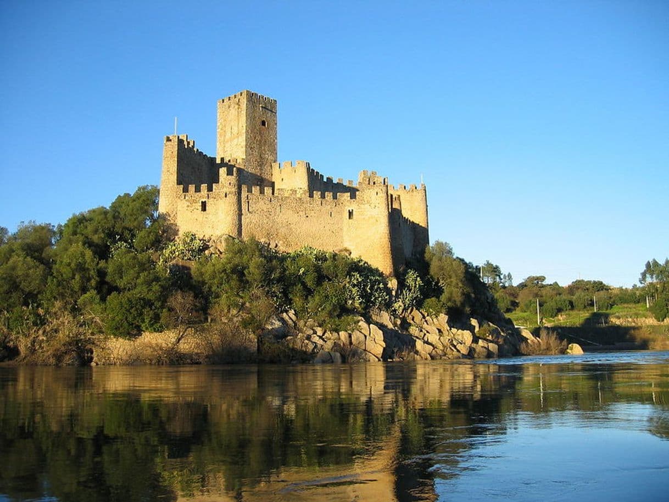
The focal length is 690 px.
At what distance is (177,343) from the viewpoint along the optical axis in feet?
119

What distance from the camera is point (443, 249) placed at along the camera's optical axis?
50.7 m

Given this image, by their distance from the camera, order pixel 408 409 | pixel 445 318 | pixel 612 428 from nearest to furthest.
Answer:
pixel 612 428 → pixel 408 409 → pixel 445 318

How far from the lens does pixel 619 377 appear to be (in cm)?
2211

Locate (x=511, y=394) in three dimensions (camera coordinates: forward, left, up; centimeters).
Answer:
(1698, -437, -353)

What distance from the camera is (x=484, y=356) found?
43.5 metres

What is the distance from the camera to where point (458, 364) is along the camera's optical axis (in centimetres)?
3388

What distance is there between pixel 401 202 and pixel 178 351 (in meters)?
23.4

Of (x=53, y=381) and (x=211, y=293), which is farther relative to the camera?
(x=211, y=293)

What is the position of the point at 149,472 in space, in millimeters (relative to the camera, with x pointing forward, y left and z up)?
(8016, 2153, -2581)

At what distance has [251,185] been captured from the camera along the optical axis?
163ft

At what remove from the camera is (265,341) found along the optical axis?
36719 millimetres

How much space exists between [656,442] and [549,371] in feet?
58.5

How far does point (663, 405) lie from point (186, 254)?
32.4 metres

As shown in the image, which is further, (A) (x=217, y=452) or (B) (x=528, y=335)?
(B) (x=528, y=335)

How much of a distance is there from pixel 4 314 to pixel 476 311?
104ft

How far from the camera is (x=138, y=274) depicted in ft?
124

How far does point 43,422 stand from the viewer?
1191cm

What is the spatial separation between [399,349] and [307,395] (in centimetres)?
2354

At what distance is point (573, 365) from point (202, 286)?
20.5 metres

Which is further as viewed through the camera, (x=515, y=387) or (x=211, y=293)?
(x=211, y=293)

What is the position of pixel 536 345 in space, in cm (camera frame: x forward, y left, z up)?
(5125, -1503, -701)

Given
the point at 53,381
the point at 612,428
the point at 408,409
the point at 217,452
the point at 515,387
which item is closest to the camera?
the point at 217,452
